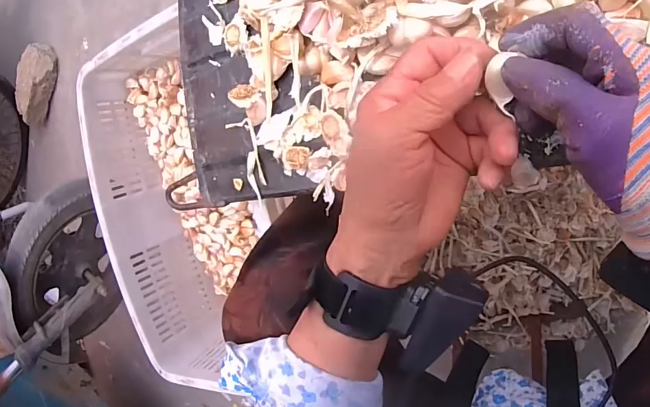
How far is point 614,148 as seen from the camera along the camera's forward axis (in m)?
0.144

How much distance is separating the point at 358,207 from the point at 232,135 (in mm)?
189

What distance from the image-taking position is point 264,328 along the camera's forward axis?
30.4 centimetres

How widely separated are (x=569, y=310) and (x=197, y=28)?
27.81 inches

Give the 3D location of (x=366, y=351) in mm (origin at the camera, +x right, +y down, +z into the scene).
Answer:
(21, 88, 243)

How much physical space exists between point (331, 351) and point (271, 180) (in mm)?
169

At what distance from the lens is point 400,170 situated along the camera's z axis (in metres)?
0.191

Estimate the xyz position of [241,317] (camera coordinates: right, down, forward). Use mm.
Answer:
(-68, 86, 317)

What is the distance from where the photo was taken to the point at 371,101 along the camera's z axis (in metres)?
0.222

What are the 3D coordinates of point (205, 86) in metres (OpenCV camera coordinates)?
(-0.116, -0.103, 0.372)

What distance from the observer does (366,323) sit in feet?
0.759

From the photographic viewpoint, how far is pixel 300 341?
0.817ft

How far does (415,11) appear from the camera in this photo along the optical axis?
0.248 meters

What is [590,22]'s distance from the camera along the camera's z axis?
146 mm

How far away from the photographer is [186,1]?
36.3 cm

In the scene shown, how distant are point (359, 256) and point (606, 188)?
12.8cm
